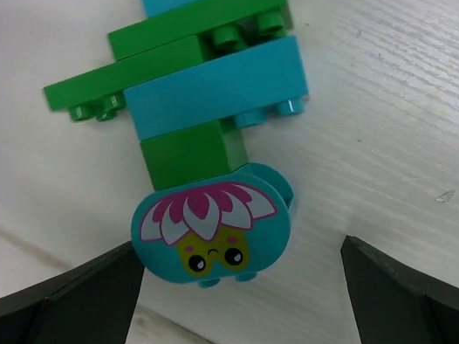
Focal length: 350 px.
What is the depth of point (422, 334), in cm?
7.9
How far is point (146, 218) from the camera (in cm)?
12.5
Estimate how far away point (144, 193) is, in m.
0.163
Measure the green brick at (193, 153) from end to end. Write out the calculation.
Actual size: about 4.0 cm
Endpoints: (148, 166), (243, 140)
Size in the image = sqrt((243 - 148)^2 + (166 - 140)^2) = 98 px
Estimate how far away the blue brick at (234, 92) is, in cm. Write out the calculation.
Actual size: about 6.2 cm
Endpoints: (135, 126), (303, 70)
Size in the image = sqrt((303 - 135)^2 + (126 - 70)^2) = 177 px
Depth = focal length * actual size / size in the image = 350 * 6.2 / 177 = 12.3 cm
